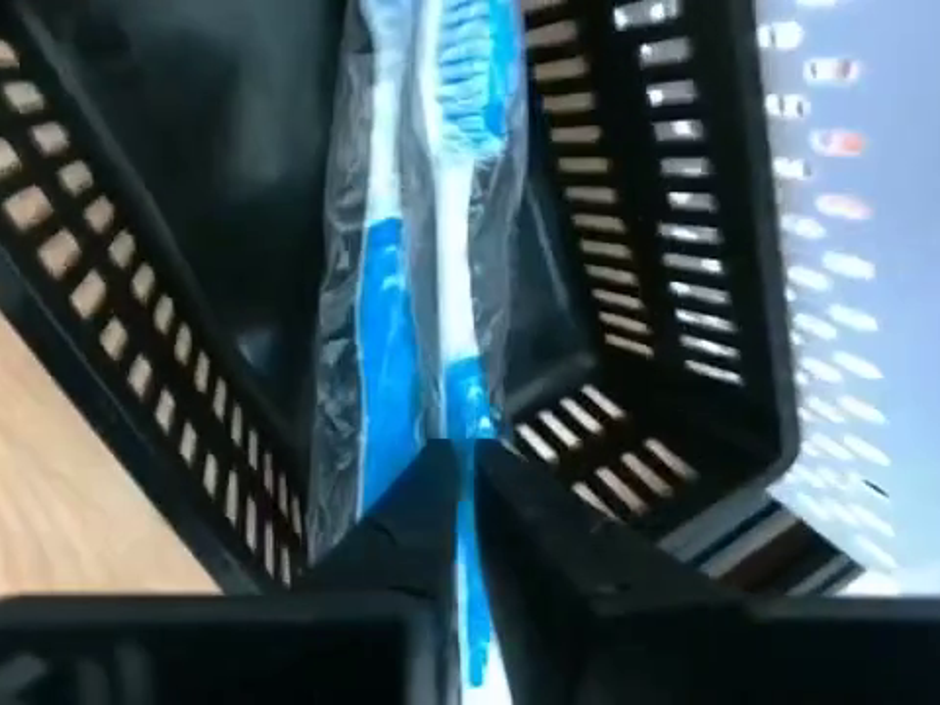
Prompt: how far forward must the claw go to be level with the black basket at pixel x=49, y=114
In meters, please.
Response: Roughly 0.013 meters.

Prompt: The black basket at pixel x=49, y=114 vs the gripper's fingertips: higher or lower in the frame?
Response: The black basket at pixel x=49, y=114 is higher in the frame.

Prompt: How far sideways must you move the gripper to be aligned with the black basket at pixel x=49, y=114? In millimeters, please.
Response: 67 millimeters to the left to line up with the black basket at pixel x=49, y=114.

